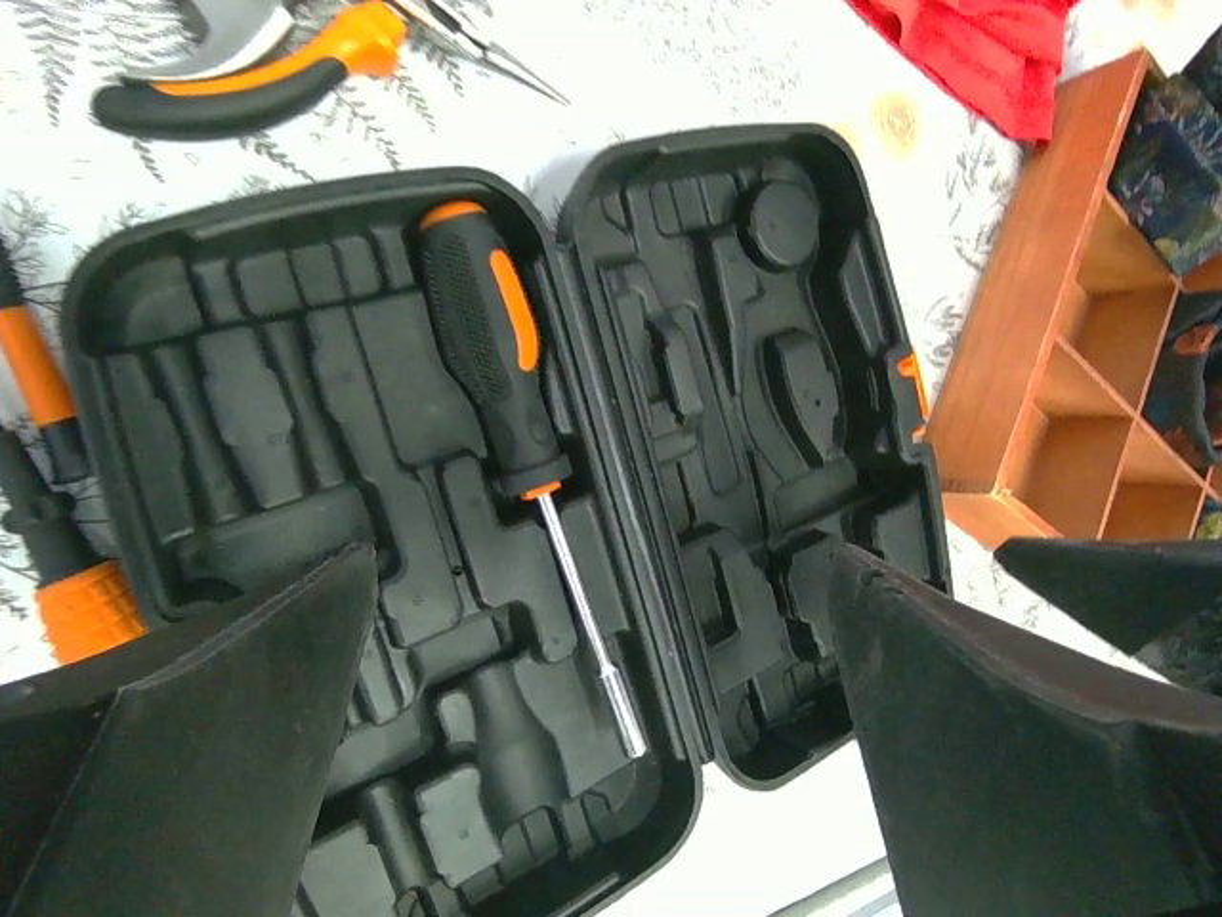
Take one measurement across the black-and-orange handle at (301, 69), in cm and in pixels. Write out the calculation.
Real size ≈ 9.0 cm
Edge pixels: (116, 130), (406, 35)
Size in the image = √((406 - 116)² + (130 - 35)²) = 305 px
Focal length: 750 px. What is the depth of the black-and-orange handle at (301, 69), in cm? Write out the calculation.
Depth = focal length × real size / size in the image = 750 × 9.0 / 305 = 22.1 cm
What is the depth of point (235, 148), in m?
0.228
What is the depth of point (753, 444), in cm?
31.5
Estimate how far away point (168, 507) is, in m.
0.200
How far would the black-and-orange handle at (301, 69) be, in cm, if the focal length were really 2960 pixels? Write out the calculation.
Depth = focal length × real size / size in the image = 2960 × 9.0 / 305 = 87.3 cm
